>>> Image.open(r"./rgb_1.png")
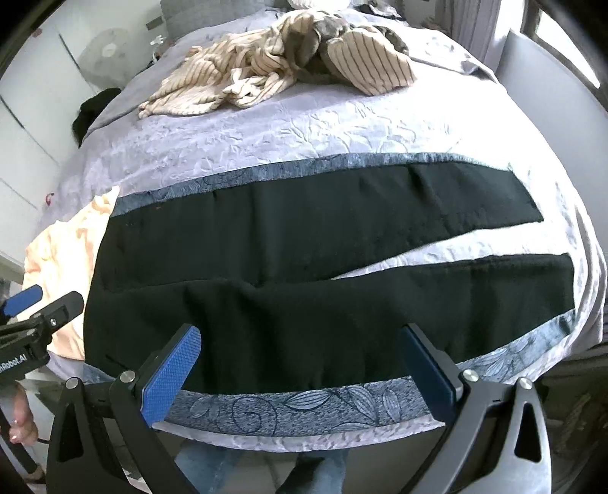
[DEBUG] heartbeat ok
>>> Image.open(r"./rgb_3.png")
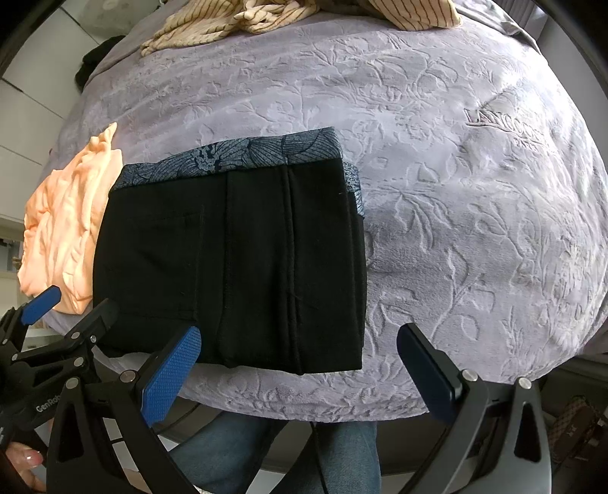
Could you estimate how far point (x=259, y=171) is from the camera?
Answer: 188 mm
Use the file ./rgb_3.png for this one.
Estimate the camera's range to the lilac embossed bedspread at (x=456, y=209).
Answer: 182 mm
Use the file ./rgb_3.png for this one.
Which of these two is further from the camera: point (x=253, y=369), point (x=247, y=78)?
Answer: Point (x=247, y=78)
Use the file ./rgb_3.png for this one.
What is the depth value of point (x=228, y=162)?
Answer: 192 mm
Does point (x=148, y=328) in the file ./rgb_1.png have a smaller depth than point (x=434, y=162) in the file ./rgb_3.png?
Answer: Nope
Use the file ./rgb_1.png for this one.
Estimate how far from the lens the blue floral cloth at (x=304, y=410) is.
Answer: 202 mm
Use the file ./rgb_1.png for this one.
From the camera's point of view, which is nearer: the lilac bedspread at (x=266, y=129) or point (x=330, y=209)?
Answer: Point (x=330, y=209)
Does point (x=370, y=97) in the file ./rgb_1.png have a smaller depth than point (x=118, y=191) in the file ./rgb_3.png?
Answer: Nope
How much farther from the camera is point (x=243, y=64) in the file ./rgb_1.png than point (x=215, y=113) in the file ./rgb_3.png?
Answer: 178 mm
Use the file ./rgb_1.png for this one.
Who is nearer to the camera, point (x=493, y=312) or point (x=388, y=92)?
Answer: Point (x=493, y=312)
